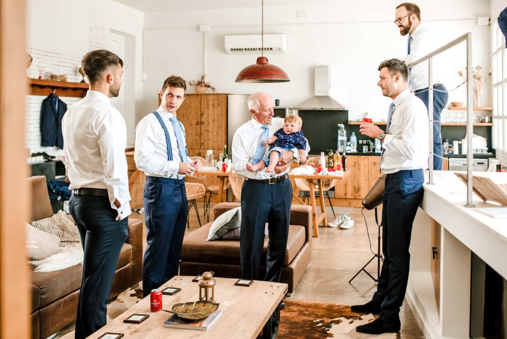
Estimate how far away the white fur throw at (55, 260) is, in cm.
341.6
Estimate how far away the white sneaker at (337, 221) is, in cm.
730.5
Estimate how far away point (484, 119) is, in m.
8.695
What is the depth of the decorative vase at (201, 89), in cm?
990.6
